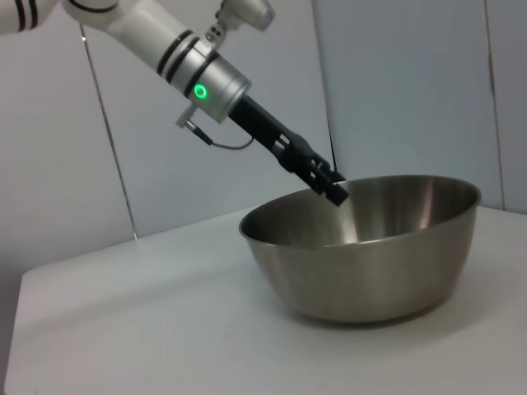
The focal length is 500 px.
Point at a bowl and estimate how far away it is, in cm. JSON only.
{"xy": [381, 257], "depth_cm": 39.5}
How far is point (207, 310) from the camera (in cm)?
54.6
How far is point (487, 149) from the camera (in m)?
0.648
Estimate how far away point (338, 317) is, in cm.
44.0
